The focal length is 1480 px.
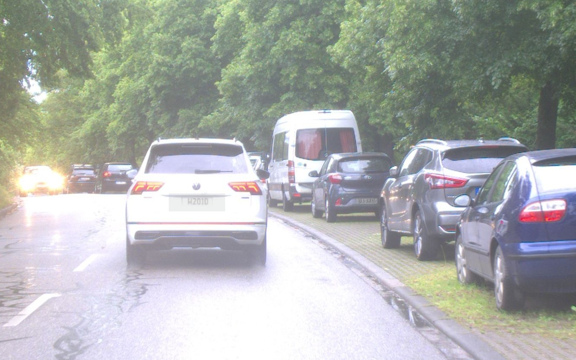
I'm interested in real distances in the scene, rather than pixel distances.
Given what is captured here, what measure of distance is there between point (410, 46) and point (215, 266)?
1123cm

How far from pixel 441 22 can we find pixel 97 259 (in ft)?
34.3

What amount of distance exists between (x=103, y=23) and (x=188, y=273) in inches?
968

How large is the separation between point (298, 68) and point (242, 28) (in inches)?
399

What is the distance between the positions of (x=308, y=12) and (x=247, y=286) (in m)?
46.6

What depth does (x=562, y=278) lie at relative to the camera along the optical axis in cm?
1246

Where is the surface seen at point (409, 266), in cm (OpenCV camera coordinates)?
(153, 108, 1859)

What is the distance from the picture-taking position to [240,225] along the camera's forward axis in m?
17.8

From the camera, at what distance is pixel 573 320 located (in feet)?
41.0

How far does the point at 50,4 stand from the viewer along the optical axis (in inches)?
1630

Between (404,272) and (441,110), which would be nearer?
(404,272)

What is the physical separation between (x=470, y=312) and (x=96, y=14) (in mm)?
29313

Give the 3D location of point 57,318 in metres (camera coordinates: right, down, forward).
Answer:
(-2.00, 1.19, 12.76)

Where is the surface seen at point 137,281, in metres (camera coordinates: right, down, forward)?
(-1.67, 1.13, 16.39)

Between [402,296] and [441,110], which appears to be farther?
[441,110]

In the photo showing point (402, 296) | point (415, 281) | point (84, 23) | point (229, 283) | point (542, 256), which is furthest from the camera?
point (84, 23)

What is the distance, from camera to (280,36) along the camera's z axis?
61.5 m

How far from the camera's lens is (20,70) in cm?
4238

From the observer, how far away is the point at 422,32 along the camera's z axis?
93.1 ft

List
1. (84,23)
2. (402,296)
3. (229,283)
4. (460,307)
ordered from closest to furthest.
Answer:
1. (460,307)
2. (402,296)
3. (229,283)
4. (84,23)

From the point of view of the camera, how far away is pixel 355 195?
31.2 m

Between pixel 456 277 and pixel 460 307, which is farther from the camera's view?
pixel 456 277

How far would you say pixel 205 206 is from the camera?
1783 centimetres
